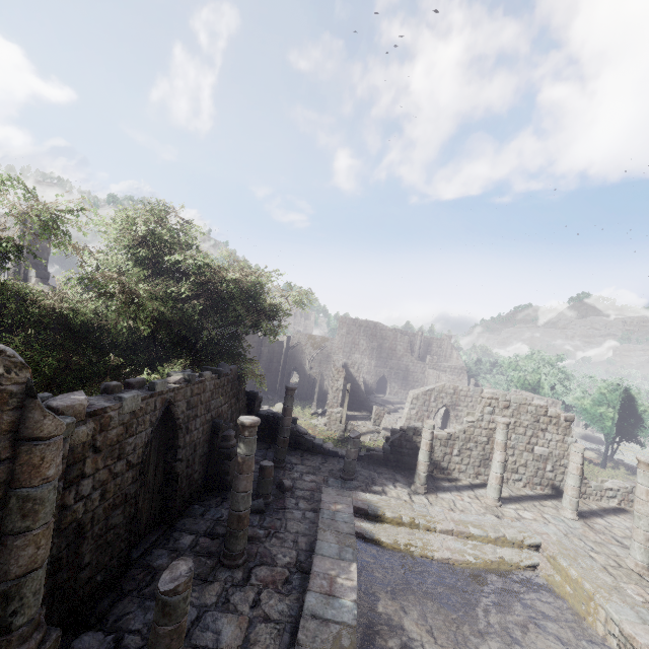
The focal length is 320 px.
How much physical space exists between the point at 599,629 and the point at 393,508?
634 centimetres

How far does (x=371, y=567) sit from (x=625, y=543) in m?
11.7

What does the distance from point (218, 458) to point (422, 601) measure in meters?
8.37

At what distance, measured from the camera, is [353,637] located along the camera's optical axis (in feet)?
22.9

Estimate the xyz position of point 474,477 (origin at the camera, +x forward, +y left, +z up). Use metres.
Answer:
(17.80, -8.20, -8.37)

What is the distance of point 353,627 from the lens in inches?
284

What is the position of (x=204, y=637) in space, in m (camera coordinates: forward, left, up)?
(6.85, 2.54, -6.60)

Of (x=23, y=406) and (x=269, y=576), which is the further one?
(x=269, y=576)

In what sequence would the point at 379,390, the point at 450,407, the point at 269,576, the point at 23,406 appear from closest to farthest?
the point at 23,406 < the point at 269,576 < the point at 450,407 < the point at 379,390

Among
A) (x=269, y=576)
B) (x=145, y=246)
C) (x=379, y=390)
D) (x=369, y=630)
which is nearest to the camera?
(x=369, y=630)

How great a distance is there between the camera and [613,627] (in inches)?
349

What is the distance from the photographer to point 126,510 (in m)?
7.94

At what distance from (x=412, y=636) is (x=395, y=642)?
510mm

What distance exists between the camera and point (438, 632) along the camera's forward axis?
812 cm

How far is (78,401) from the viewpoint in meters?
5.97

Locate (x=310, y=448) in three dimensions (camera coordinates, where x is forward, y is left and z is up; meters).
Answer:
(18.44, 0.78, -7.06)

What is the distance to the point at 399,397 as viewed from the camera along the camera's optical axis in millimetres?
49531

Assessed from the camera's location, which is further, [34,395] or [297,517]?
[297,517]

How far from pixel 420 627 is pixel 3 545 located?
9.04 m

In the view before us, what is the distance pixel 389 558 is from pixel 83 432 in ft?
32.6

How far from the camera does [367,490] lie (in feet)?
48.5

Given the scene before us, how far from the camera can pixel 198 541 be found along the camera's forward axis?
9.73m

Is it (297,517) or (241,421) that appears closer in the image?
(241,421)
